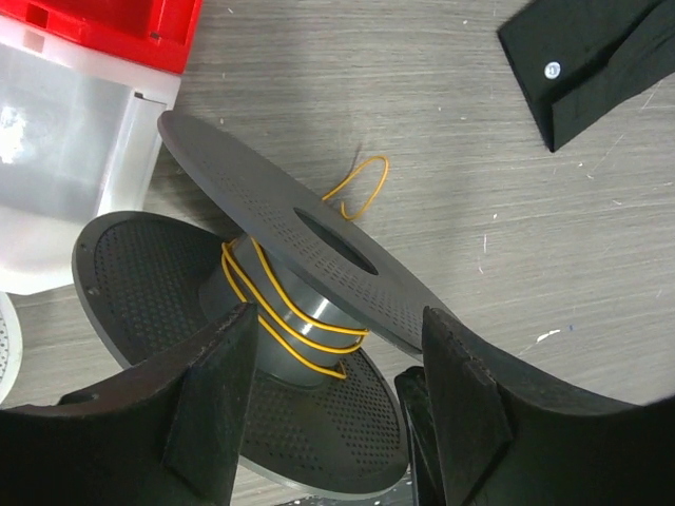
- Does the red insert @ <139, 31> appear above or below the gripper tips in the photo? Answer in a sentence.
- In the photo, the red insert @ <139, 31> is above the gripper tips.
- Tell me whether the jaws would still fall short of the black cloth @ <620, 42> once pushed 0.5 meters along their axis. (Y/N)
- N
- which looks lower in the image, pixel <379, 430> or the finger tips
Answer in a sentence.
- Pixel <379, 430> is lower in the image.
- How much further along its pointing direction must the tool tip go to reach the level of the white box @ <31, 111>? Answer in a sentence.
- Depth-wise, along the approach, the white box @ <31, 111> lies in front of the fingers by 5.6 inches.
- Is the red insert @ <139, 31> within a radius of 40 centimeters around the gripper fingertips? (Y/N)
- Y
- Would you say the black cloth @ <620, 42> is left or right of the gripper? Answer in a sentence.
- Horizontally, the black cloth @ <620, 42> is offset from the gripper to the right.
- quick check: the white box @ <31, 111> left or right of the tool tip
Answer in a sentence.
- To reach the white box @ <31, 111>, the hand has to go left.
